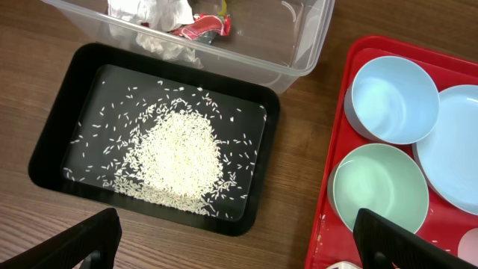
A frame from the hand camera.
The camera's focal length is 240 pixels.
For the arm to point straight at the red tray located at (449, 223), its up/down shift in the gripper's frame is 186 mm down.
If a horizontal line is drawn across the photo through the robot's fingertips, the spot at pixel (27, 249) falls below it.
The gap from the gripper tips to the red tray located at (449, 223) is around 390 mm.
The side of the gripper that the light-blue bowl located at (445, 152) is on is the right.
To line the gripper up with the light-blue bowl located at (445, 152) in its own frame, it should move 302 mm to the right and 106 mm down.
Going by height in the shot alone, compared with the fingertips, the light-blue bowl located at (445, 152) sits higher.
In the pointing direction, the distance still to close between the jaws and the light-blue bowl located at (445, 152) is 235 mm.
